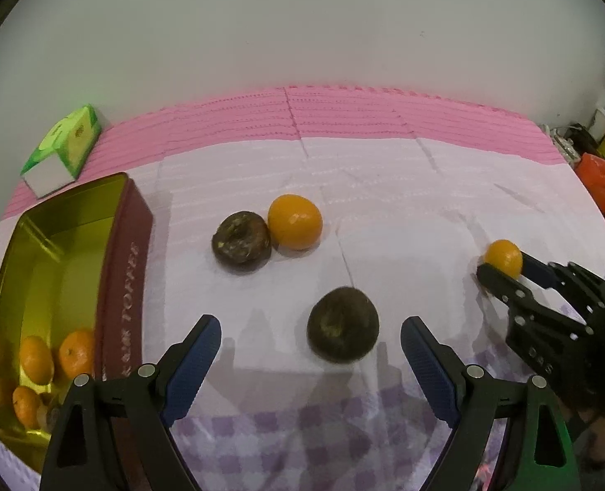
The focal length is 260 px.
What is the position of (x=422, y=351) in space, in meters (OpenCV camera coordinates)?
(0.046, 0.041, 0.084)

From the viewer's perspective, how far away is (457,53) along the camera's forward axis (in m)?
0.29

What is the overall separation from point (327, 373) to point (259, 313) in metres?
0.06

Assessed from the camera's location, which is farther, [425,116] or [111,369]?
[425,116]

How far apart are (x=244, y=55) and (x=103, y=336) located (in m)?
0.36

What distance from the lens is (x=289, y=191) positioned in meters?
0.22

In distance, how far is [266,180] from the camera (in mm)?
222

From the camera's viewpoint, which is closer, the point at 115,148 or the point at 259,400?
the point at 259,400

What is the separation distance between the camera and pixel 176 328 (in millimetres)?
150

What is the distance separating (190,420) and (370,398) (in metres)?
0.11

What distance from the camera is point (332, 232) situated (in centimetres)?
19.5

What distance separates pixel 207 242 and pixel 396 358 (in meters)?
0.16

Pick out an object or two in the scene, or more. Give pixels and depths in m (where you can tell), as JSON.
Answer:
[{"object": "green tissue box", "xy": [69, 142]}, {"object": "open gold-lined tin", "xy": [123, 225], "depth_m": 0.145}, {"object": "dark brown fruit", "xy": [343, 326], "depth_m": 0.132}, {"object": "pink mat", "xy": [350, 113], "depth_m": 0.295}]

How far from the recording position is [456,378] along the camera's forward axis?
0.204 ft

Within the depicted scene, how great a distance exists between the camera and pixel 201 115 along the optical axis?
0.943 feet

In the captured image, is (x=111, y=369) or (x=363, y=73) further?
(x=363, y=73)

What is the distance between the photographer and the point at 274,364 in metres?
0.14

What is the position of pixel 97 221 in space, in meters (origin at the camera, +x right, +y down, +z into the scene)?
(-0.206, -0.025, 0.193)
